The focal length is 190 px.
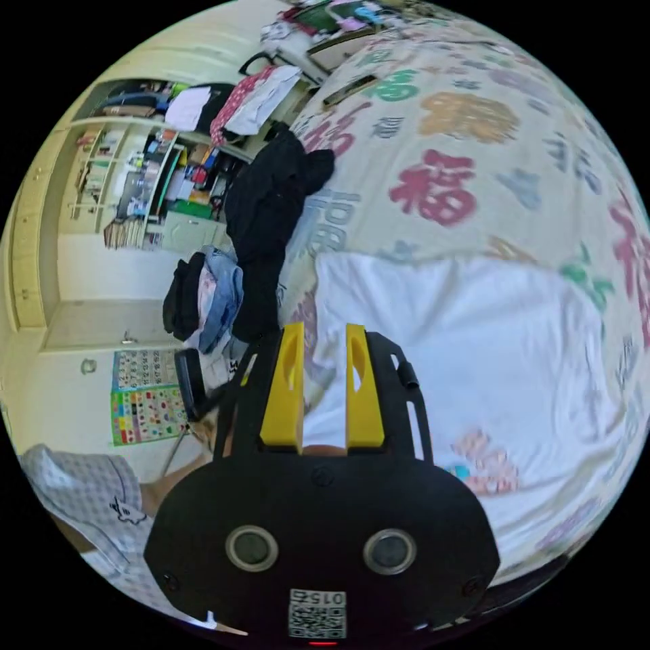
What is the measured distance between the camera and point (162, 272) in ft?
5.175

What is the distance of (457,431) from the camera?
166mm

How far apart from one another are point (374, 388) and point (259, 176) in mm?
400

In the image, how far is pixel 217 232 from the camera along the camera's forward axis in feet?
4.892

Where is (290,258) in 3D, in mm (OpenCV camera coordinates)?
(-68, -129, 333)

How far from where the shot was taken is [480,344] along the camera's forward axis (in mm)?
157

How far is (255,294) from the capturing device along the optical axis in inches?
13.24

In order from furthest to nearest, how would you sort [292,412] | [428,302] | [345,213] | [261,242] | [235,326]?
[235,326]
[261,242]
[345,213]
[428,302]
[292,412]

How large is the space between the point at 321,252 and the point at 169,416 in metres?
1.570

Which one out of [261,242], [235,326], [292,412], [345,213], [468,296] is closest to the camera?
[292,412]

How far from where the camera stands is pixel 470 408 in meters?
0.159

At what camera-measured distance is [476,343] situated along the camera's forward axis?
160 mm

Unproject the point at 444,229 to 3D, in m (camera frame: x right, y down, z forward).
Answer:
(0.132, -0.113, 0.174)

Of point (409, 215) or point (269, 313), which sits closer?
point (409, 215)

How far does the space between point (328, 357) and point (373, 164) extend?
307mm

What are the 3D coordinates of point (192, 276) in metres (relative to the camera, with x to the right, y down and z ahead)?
(-0.296, -0.115, 0.348)

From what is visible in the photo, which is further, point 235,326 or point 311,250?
point 235,326

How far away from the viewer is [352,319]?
0.842ft

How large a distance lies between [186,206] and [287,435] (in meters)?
2.075

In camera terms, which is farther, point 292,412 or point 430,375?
point 430,375

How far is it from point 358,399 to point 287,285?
302 millimetres

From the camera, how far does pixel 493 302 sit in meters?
0.147

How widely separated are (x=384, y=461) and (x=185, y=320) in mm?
446
